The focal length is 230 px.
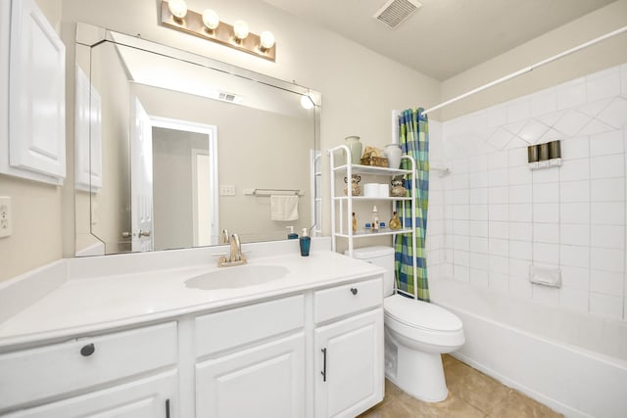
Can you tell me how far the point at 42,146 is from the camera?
2.52ft

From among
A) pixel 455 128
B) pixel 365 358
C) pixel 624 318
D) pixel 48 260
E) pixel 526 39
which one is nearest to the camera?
pixel 48 260

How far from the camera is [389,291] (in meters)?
1.75

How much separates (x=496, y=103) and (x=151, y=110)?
8.76 ft

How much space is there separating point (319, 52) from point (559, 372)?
245 centimetres

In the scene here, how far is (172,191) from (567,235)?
8.75ft

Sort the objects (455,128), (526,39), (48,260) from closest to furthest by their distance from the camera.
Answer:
(48,260) → (526,39) → (455,128)

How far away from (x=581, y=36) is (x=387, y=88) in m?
1.30

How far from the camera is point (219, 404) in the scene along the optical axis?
79 cm

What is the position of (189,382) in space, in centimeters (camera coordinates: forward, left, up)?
(74, 40, -56)

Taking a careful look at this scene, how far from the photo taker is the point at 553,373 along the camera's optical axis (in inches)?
50.2

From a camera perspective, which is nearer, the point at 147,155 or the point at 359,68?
the point at 147,155

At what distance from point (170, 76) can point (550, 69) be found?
264cm

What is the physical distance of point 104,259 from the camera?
1032 millimetres

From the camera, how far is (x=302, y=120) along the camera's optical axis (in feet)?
5.17

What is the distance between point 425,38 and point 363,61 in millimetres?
493

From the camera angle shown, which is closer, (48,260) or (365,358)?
(48,260)

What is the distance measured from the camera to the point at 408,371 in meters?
1.40

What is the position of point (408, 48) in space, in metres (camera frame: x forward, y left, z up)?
(1.90, -0.79, 1.34)

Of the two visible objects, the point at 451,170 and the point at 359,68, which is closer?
the point at 359,68

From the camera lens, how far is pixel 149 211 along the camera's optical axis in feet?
3.78

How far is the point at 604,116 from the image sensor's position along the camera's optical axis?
5.04 ft

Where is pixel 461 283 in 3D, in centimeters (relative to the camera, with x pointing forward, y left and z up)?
(224, -146, -73)
